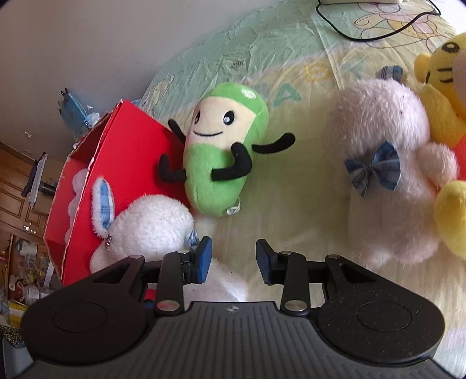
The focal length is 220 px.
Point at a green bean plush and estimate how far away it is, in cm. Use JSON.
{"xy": [221, 152], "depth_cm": 17.6}
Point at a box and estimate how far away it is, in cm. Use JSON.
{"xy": [125, 163], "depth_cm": 19.4}
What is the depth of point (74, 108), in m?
0.752
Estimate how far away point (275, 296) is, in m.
0.159
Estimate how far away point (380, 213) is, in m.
0.103
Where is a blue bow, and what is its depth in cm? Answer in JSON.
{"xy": [387, 175], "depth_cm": 9.6}
